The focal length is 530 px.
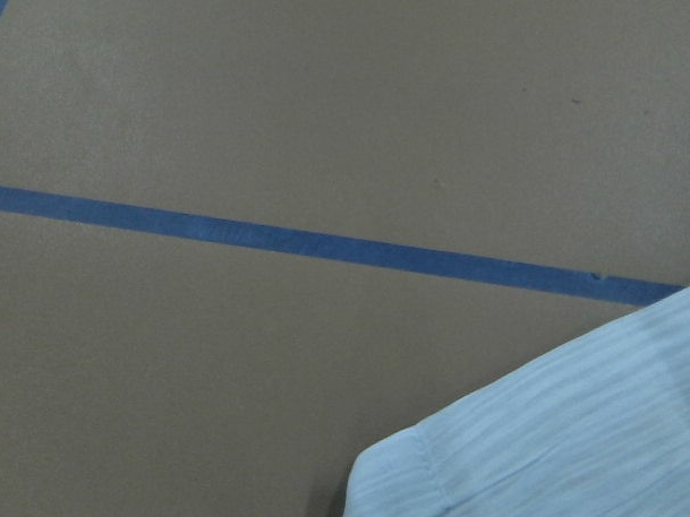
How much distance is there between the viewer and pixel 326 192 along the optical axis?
203 millimetres

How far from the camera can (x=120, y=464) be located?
0.168 metres

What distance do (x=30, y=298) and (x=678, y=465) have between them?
22.6 cm

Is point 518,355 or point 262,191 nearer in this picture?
point 518,355

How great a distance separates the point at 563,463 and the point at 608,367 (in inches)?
1.42

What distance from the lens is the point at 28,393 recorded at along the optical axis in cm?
17.6

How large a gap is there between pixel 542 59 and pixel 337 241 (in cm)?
12.1

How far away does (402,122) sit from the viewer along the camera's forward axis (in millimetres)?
214

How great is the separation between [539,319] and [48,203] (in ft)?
0.615

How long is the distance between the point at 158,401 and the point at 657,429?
0.538 ft

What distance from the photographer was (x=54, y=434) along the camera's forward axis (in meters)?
0.172

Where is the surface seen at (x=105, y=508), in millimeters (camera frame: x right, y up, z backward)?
(-75, -78, -164)

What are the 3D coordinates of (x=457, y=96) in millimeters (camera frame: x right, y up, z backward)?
(46, 67, -218)

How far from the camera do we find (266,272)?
0.191m

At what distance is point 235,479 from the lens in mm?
166

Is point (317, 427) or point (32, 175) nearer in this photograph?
point (317, 427)

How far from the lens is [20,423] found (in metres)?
0.173

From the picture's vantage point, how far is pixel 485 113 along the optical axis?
21.5cm

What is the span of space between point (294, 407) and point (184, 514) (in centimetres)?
4.6

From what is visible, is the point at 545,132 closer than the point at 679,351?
No

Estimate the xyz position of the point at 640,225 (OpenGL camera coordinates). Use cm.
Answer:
(11.1, 1.2, -19.7)
